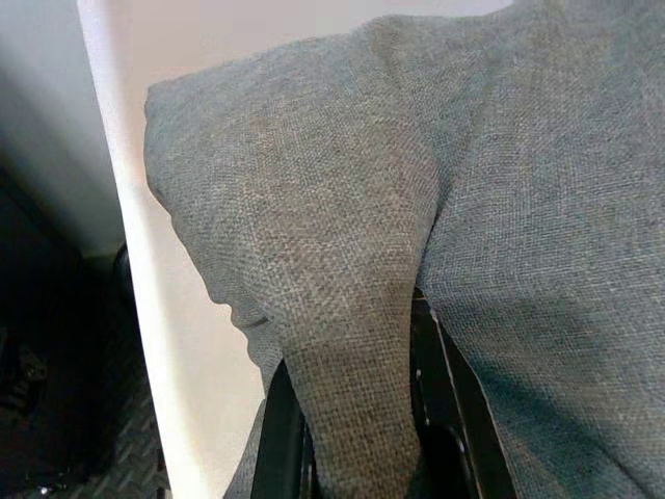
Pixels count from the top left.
the spot at pixel (463, 25) camera distance (meters): 0.144
front-most of the spot at pixel (599, 463), the spot at pixel (319, 423): spot at pixel (319, 423)
measured depth of the spot at pixel (346, 338) (meters): 0.064
camera-to-spot at pixel (510, 58) distance (meters): 0.129
Distance (the spot at pixel (599, 463), the spot at pixel (387, 422)) (meters): 0.053
